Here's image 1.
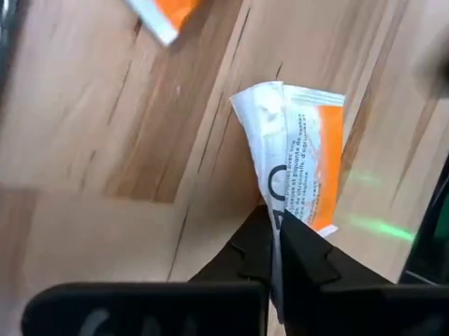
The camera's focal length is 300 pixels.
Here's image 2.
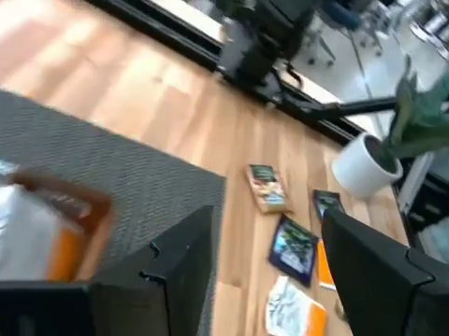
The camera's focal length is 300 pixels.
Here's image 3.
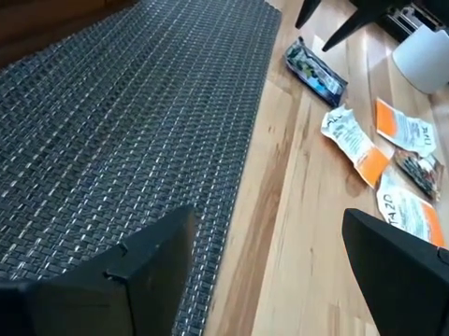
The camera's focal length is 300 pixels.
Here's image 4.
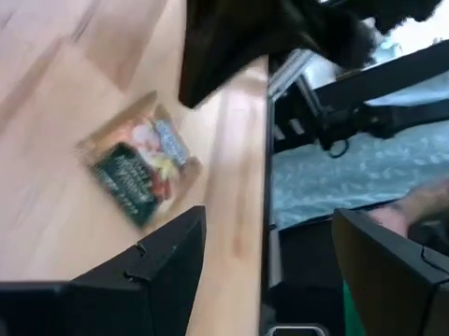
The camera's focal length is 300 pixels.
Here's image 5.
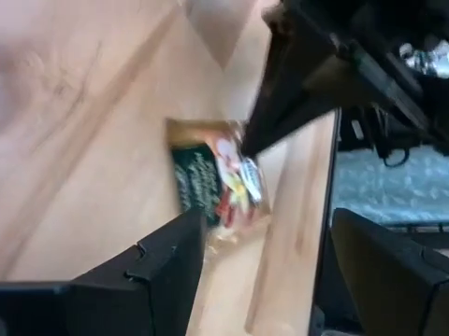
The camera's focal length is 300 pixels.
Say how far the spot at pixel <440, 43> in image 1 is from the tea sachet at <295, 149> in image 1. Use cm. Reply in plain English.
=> The straight-line distance between the spot at pixel <440, 43> in image 1 and the tea sachet at <295, 149> in image 1 is 16.5 centimetres.
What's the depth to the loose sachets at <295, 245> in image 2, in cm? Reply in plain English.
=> The camera is separated from the loose sachets at <295, 245> in image 2 by 37.9 centimetres.
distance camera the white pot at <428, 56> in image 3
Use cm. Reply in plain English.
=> The distance from the camera to the white pot at <428, 56> in image 3 is 41.4 centimetres.
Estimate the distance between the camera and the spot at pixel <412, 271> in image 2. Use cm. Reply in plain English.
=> The range from the camera to the spot at pixel <412, 271> in image 2 is 6.0 centimetres.
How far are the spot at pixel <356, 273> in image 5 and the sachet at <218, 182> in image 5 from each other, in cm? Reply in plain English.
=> A string stretched from the spot at pixel <356, 273> in image 5 to the sachet at <218, 182> in image 5 would measure 8.2 centimetres.
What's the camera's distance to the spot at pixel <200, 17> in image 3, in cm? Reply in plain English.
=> The spot at pixel <200, 17> in image 3 has a depth from the camera of 26.7 centimetres.
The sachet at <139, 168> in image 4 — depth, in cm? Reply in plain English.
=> Measured from the camera, the sachet at <139, 168> in image 4 is 17.5 centimetres away.
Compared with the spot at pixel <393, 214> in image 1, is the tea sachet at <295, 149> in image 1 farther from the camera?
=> no
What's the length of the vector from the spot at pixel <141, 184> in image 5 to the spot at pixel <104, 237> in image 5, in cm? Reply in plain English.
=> The Euclidean distance from the spot at pixel <141, 184> in image 5 to the spot at pixel <104, 237> in image 5 measures 2.4 centimetres.
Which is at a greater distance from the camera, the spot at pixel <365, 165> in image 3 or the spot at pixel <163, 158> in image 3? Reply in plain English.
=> Between the spot at pixel <365, 165> in image 3 and the spot at pixel <163, 158> in image 3, the object deeper in the scene is the spot at pixel <365, 165> in image 3.
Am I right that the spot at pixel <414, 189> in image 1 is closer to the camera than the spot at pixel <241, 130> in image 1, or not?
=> no
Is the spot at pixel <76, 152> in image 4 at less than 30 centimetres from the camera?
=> yes
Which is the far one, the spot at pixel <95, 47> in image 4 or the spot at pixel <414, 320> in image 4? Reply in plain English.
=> Of the spot at pixel <95, 47> in image 4 and the spot at pixel <414, 320> in image 4, the more remote from the camera is the spot at pixel <95, 47> in image 4.
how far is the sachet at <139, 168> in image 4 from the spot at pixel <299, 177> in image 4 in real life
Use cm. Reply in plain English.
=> Measured in 3D, the distance from the spot at pixel <299, 177> in image 4 to the sachet at <139, 168> in image 4 is 227.4 centimetres.
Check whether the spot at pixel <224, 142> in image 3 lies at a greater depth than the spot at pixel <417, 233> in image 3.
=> no
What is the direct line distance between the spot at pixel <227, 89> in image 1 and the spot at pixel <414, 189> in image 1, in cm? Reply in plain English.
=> The direct distance between the spot at pixel <227, 89> in image 1 and the spot at pixel <414, 189> in image 1 works out to 24.0 centimetres.
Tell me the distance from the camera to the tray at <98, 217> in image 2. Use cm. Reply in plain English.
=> The tray at <98, 217> in image 2 has a depth from the camera of 24.5 centimetres.
